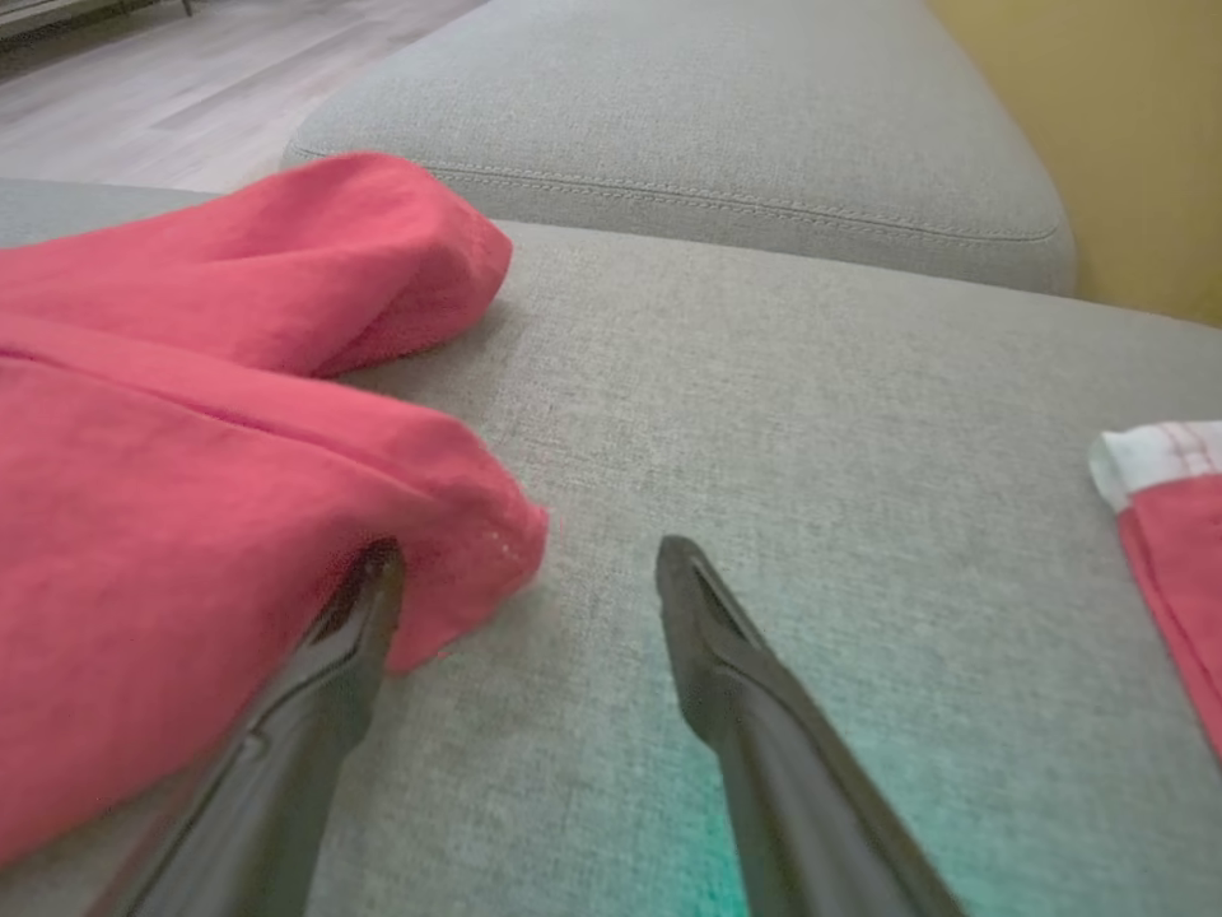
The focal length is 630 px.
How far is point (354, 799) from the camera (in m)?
0.095
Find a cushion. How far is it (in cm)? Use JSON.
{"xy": [782, 125], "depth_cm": 38.3}
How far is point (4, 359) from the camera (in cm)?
10.1
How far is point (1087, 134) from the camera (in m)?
0.441
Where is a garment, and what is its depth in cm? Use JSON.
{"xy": [46, 494], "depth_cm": 9.3}
